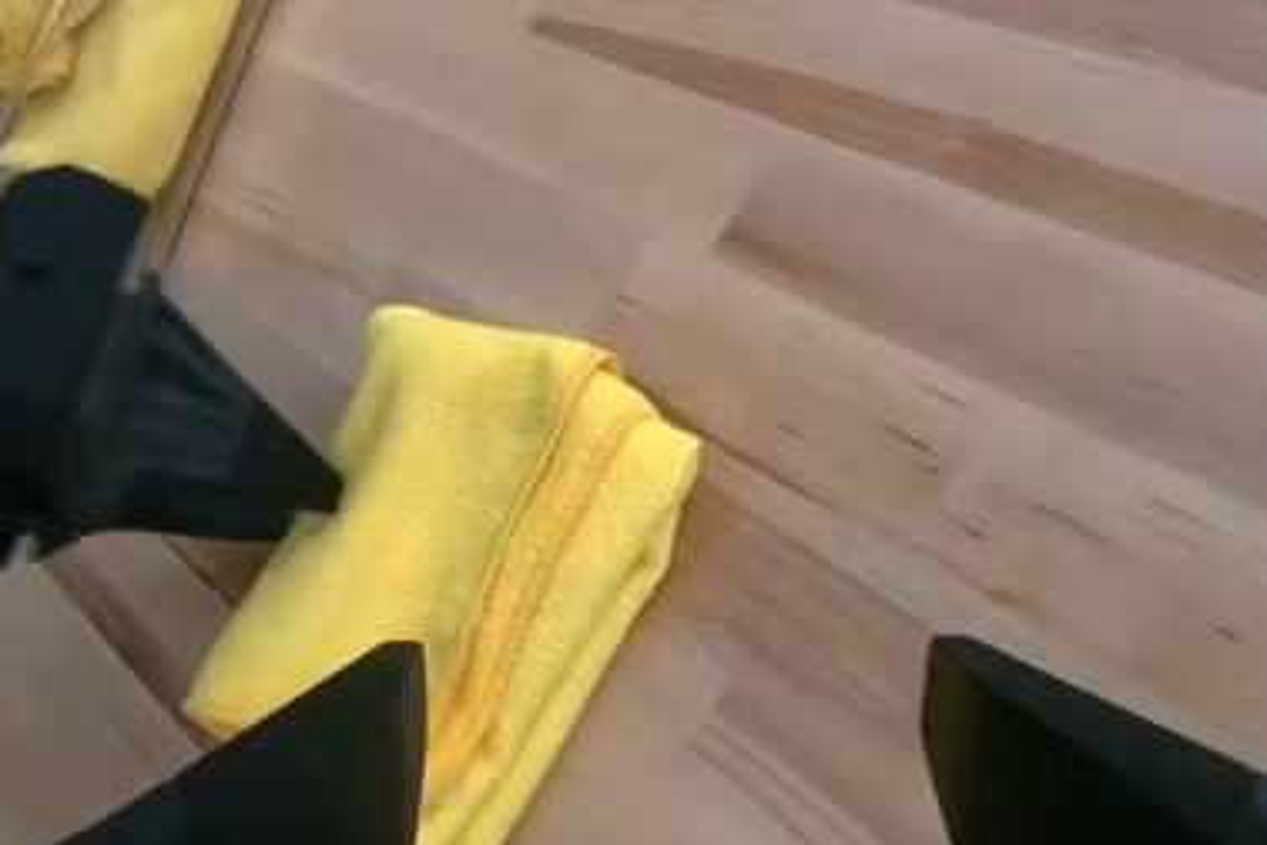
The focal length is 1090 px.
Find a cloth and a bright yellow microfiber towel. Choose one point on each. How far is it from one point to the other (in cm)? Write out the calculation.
Cloth: at (105, 125), depth ≈ 43.1 cm
Bright yellow microfiber towel: at (491, 548), depth ≈ 30.4 cm
Difference across the image ≈ 23.1 cm
Depth difference = 43.1 − 30.4 = 12.7 cm
Distance = √(difference across the image² + depth difference²) = √(23.1² + 12.7²) = 26.4 cm
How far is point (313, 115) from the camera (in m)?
0.423
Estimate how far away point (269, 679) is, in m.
0.315
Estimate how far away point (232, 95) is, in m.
0.451
